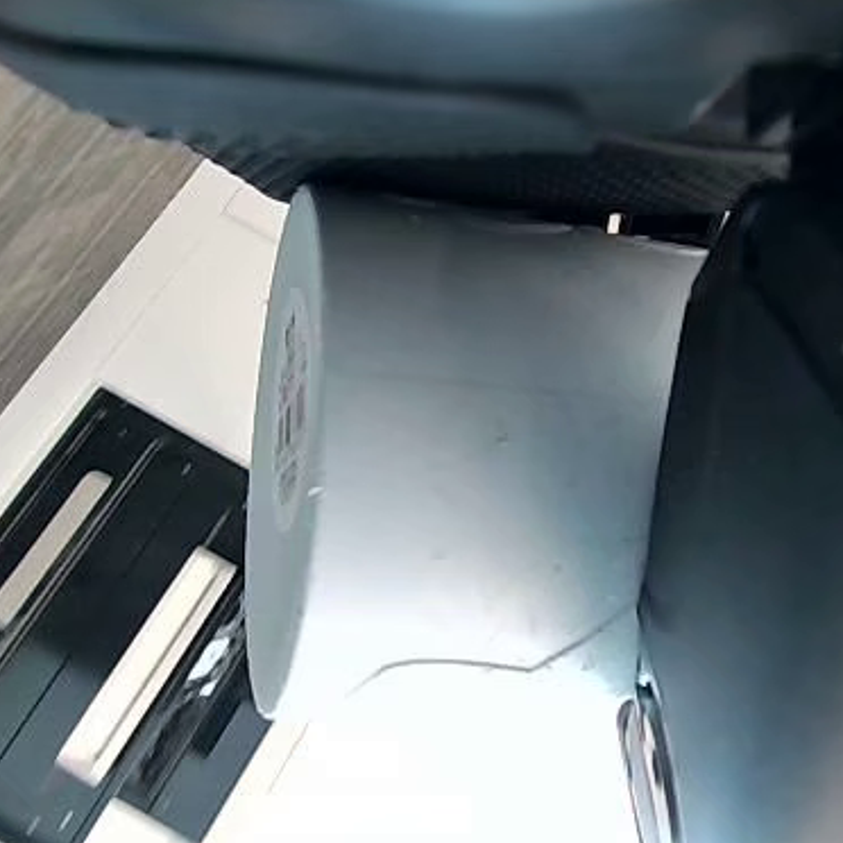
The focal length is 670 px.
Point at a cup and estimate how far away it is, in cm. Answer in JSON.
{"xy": [472, 492], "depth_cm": 7.4}
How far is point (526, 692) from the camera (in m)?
0.08
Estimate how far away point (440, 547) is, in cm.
7.3
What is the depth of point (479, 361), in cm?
7.6
